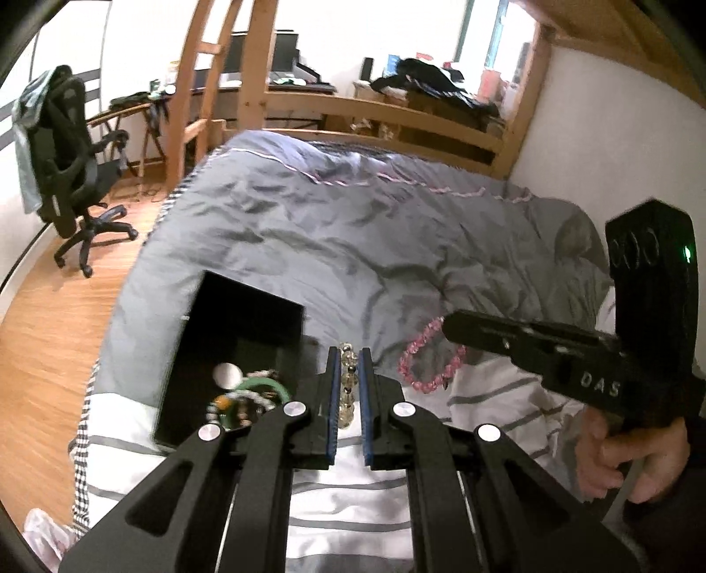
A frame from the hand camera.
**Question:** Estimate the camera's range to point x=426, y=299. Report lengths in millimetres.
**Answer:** Roughly 403 mm.

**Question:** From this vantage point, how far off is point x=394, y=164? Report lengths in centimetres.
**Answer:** I'd estimate 70.8 cm.

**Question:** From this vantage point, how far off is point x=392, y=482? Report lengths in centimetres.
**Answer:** Close to 21.8 cm.

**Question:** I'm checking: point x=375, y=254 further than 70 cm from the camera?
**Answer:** no

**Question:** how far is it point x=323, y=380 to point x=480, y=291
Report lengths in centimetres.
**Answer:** Somewhere around 38.7 cm.

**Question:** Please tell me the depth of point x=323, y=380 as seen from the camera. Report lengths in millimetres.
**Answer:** Approximately 95 mm.

